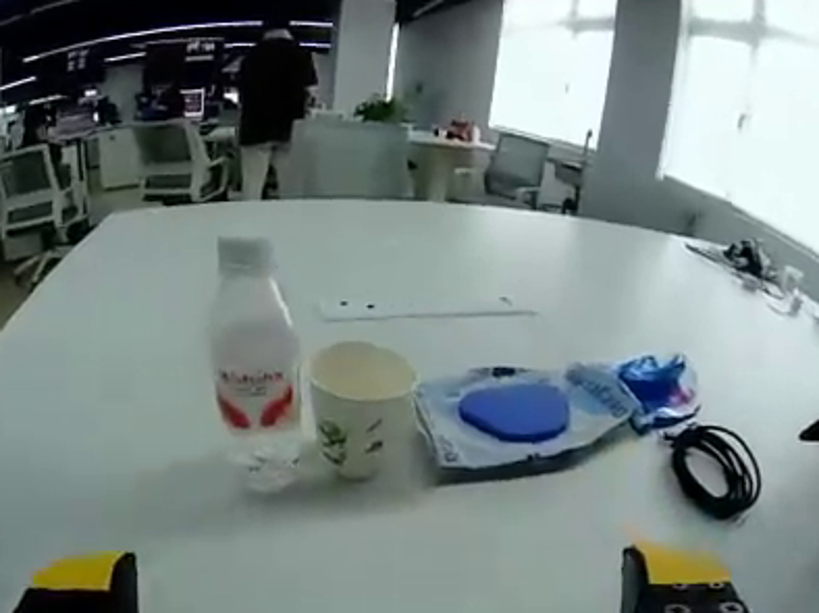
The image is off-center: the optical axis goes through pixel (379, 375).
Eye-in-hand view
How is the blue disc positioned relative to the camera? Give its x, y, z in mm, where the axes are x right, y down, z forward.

(117, 43, 369)

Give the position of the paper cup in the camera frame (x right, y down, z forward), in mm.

(-11, 29, 270)

